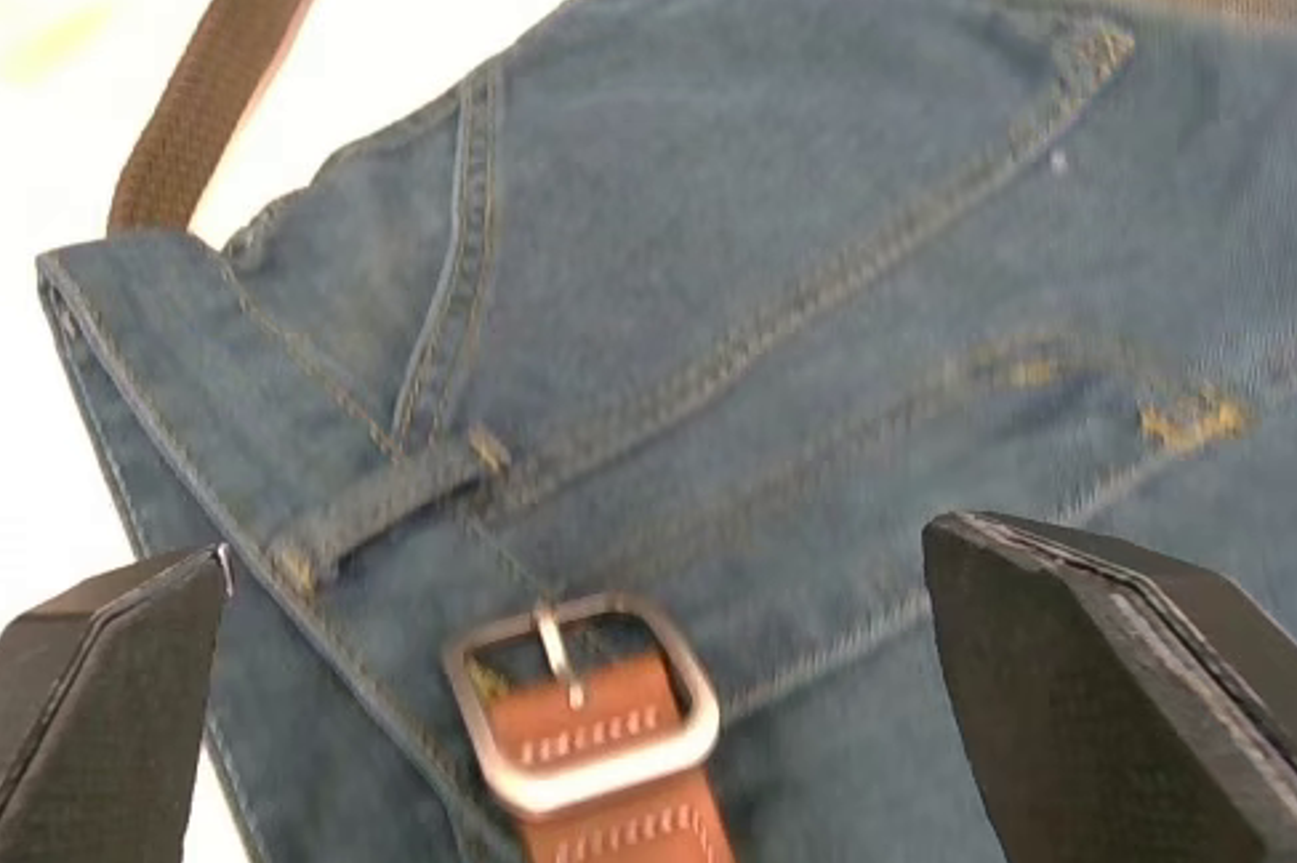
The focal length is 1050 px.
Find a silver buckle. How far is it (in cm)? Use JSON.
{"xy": [533, 792], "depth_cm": 15.9}
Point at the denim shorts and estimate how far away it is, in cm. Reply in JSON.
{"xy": [914, 195], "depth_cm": 24.8}
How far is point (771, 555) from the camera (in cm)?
20.7
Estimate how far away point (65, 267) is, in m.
0.245
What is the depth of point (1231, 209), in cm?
22.9
